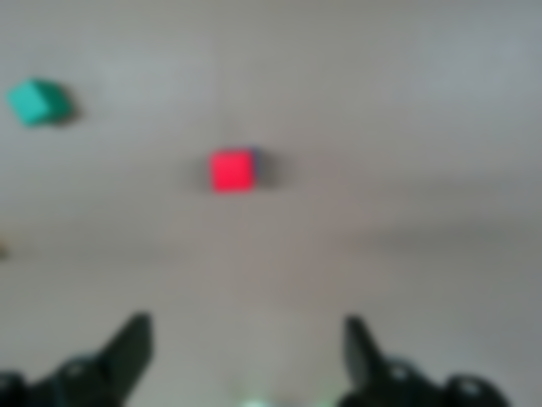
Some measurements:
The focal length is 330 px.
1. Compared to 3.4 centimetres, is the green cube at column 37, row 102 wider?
Yep
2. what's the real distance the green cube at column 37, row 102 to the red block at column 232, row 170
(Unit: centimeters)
Around 29.9 centimetres
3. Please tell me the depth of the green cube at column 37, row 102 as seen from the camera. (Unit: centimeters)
Around 45.8 centimetres
